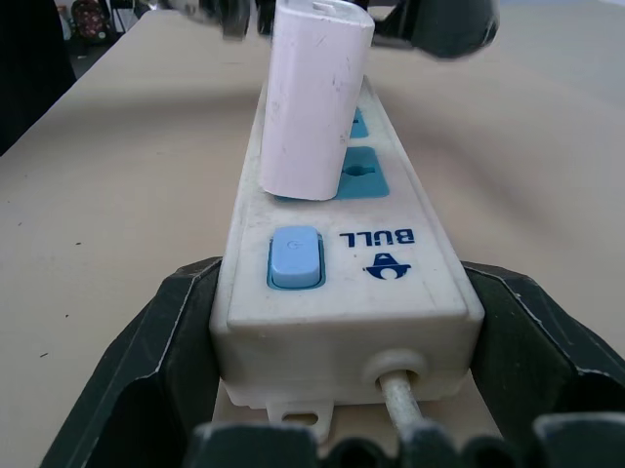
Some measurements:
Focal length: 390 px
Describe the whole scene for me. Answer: A white BULL power strip lies on a pale tabletop, with a white plug or adapter in one of its blue sockets and a light blue switch nearer the camera. Dark gripper parts sit on either side of the strip and along the bottom edge. More dark hardware shows at the top, and there's some dark clutter in the upper left corner.
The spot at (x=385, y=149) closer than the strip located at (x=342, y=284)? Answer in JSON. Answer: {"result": false}
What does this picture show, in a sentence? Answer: A white power strip with a white plug or adapter on it, sitting on a light table between dark gripper parts.
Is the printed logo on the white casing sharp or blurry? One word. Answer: Sharp
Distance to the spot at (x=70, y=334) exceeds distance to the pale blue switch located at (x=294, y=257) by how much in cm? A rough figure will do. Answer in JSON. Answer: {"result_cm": 3}
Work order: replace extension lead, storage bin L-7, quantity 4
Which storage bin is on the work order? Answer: Bin L-7
